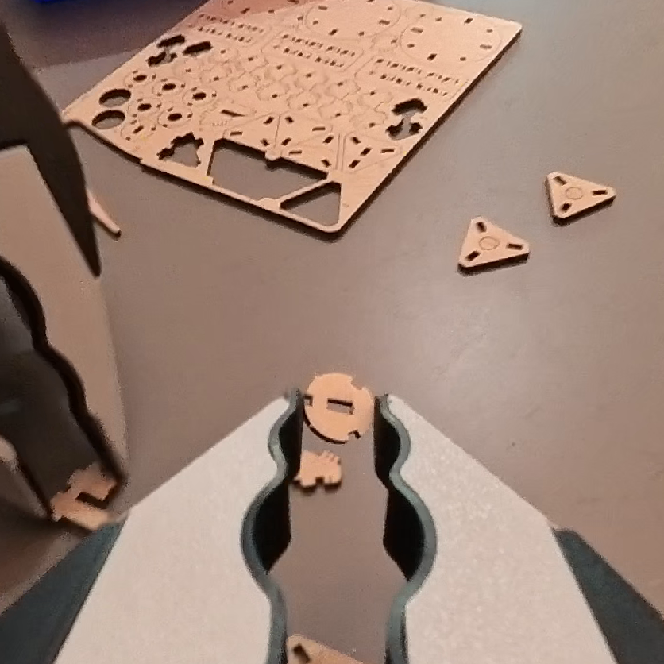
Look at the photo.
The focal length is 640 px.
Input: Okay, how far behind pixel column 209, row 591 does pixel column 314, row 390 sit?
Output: 7.3 cm
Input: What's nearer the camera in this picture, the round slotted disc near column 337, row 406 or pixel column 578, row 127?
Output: The round slotted disc near column 337, row 406
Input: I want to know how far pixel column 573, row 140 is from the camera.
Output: 31.6 cm
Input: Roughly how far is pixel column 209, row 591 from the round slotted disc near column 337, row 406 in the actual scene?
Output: 7.8 cm
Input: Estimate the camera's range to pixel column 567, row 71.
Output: 35.3 cm
